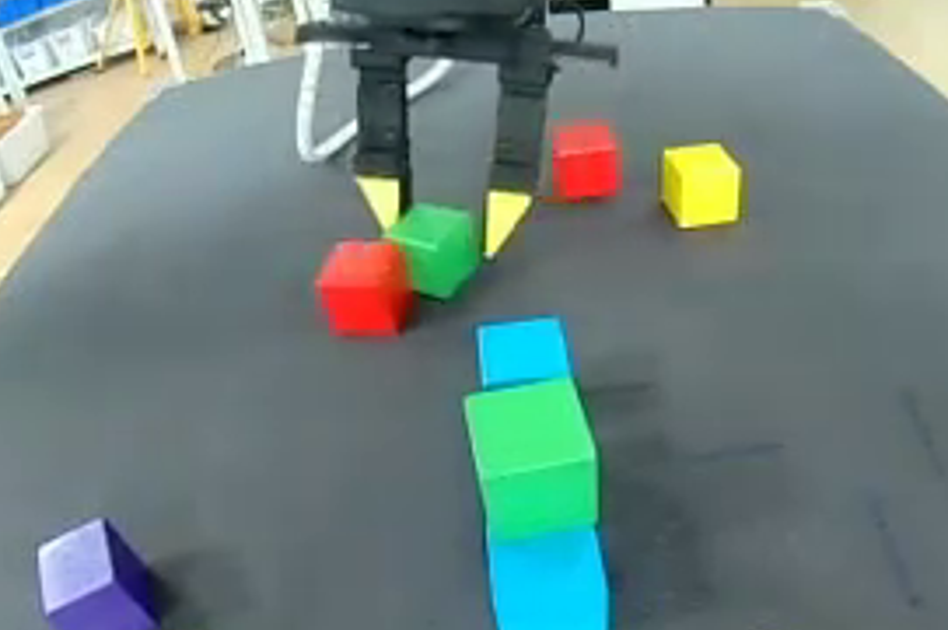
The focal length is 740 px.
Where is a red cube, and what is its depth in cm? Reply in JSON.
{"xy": [362, 278], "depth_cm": 30.3}
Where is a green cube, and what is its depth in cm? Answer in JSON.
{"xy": [533, 446], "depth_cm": 18.5}
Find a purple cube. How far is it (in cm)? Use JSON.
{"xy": [99, 593], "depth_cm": 20.1}
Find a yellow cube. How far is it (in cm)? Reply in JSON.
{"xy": [697, 173], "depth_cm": 33.3}
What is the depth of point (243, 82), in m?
0.609
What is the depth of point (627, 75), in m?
0.504
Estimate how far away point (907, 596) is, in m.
0.200
